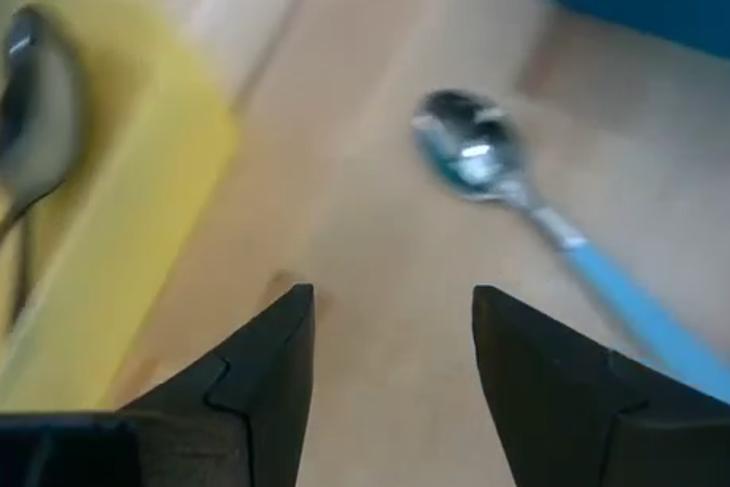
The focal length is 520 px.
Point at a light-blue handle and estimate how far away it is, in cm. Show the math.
Pixel: (687, 357)
Endpoints: (651, 352), (677, 322)
Size in pixels = sqrt((677 - 651)^2 + (352 - 322)^2) = 40 px
Physical size ≈ 1.2 cm
Distance = focal length * physical size / size in pixels = 520 * 1.2 / 40 = 15.6 cm
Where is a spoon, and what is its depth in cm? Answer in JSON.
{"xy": [468, 140], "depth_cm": 17.7}
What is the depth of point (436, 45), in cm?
19.3
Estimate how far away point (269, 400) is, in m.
0.07
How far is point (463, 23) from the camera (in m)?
0.19
